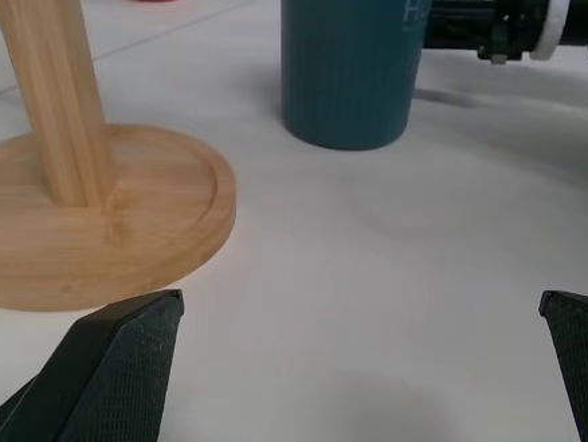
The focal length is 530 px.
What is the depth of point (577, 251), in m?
0.242
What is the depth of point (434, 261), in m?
0.228
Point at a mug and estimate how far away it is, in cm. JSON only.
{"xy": [356, 42], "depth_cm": 25.2}
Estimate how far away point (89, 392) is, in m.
0.066
